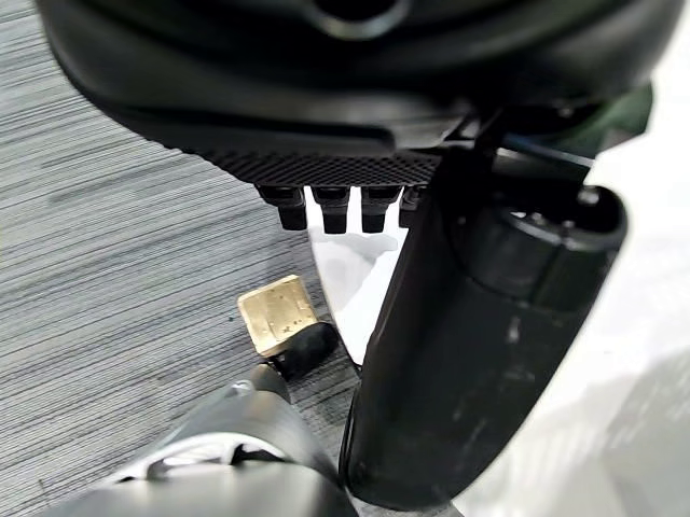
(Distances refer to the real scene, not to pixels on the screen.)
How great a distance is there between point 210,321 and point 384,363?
611mm

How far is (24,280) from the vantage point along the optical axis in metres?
0.576

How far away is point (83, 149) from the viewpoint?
25.46 inches

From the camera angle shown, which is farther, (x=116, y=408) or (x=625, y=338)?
(x=116, y=408)

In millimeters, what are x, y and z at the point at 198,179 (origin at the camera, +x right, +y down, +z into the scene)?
(-329, -190, 661)

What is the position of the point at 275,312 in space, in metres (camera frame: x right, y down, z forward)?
(-0.162, 0.075, 0.616)

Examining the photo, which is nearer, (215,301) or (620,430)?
(620,430)

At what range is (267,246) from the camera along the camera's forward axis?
0.647 m

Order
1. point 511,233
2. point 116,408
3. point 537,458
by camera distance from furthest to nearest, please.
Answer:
point 116,408 > point 537,458 > point 511,233

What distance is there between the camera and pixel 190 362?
0.581m

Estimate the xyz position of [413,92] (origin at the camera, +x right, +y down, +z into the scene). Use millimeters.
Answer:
(7, -25, 45)

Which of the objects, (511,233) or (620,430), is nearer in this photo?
(511,233)

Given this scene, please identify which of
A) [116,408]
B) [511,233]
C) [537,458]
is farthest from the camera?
[116,408]

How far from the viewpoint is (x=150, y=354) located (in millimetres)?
577

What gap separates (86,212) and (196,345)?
33.2cm

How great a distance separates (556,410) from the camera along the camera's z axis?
0.788 feet

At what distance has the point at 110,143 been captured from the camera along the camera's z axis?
657 mm

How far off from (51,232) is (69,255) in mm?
60

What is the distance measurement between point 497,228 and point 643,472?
30.7 cm

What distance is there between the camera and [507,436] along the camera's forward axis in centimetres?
6.1

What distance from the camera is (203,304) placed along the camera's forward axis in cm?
60.6

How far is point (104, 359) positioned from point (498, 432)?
27.60 inches

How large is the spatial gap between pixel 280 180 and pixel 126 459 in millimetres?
668
